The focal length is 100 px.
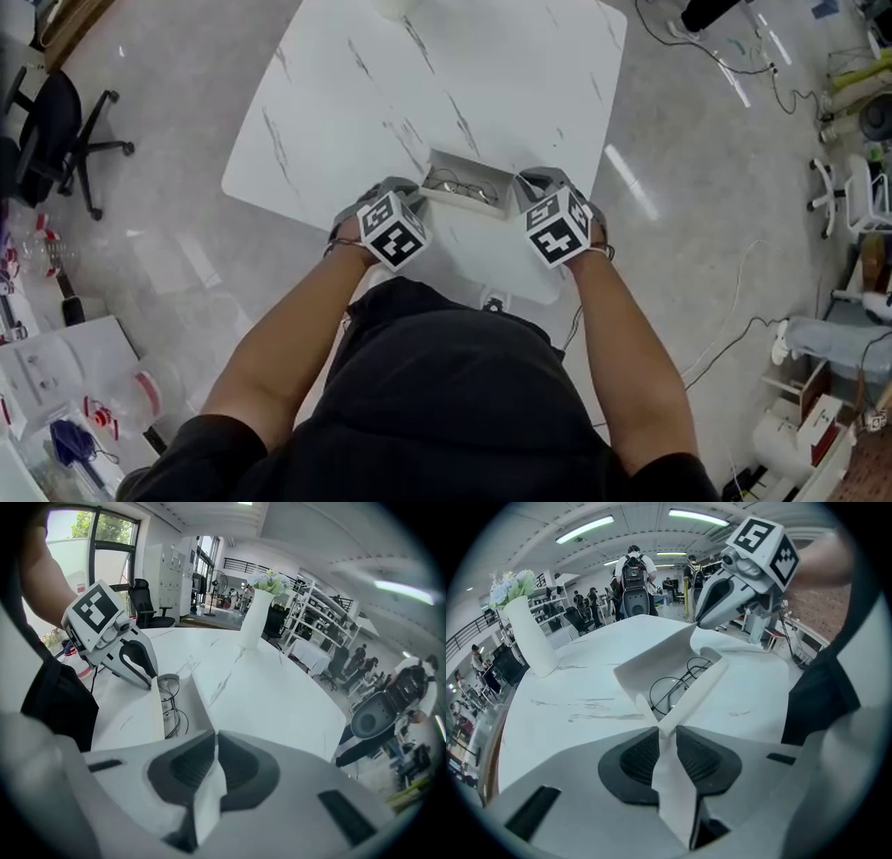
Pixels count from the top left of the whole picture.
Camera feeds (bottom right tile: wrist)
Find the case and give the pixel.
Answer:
[655,666]

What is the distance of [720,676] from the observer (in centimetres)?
16.2

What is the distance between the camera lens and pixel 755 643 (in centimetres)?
162.4

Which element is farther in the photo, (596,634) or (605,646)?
(596,634)

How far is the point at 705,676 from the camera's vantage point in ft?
0.491

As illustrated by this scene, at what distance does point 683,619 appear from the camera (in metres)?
3.051

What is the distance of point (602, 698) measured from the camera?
0.516 feet

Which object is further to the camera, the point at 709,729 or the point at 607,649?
the point at 607,649

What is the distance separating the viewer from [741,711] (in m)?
0.117

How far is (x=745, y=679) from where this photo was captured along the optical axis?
0.154 m

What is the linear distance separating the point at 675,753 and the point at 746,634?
3.025 meters

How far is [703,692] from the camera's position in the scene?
0.137 m

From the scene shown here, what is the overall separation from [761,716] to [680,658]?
155 millimetres

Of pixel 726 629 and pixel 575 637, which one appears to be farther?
pixel 726 629

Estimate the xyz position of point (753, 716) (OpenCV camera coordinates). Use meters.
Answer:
(0.112, 0.051, 0.108)

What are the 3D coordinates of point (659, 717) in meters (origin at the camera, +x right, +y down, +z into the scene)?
(-0.008, 0.051, 0.127)

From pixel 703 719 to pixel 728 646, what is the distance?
20.2cm

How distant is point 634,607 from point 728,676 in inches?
56.46
